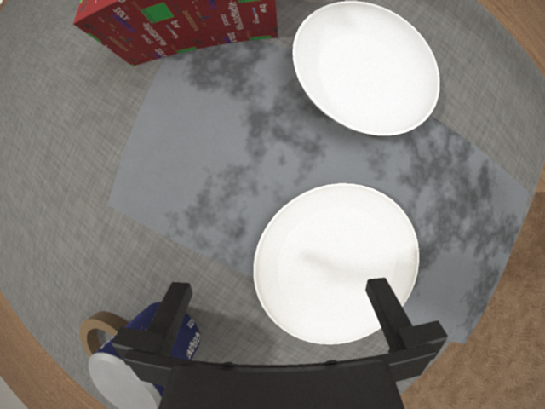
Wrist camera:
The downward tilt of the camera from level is 85°.
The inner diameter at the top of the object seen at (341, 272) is 15.4 cm.
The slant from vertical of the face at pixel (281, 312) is 61°.
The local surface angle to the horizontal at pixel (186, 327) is 90°.
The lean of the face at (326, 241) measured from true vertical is 90°.
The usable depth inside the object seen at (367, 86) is 2.8 cm.
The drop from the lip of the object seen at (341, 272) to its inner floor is 1.2 cm.
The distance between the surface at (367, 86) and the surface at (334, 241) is 14.9 cm.
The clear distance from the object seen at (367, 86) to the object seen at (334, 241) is 4.4 cm.
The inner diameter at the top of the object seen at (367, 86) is 13.4 cm.
